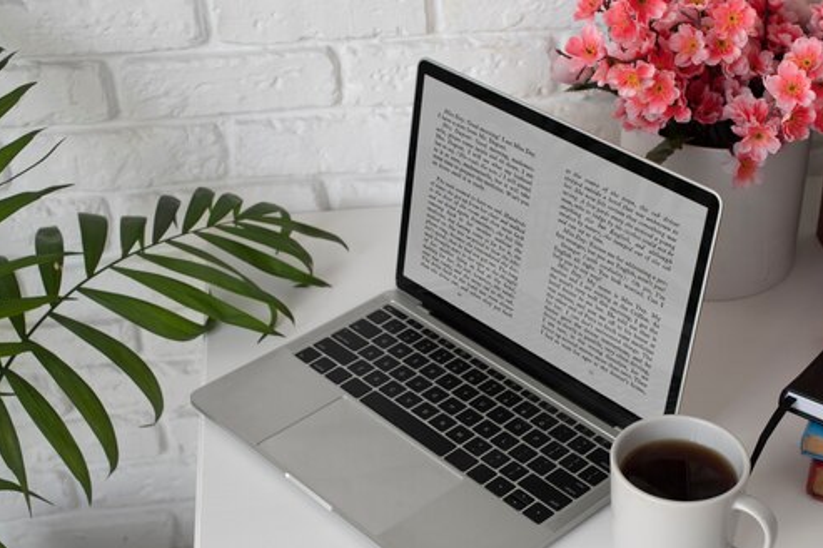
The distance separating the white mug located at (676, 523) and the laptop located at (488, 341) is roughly 27 cm.
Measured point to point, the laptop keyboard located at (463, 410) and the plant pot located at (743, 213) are 26 cm apart.
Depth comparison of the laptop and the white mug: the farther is the laptop.
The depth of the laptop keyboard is 132 cm.
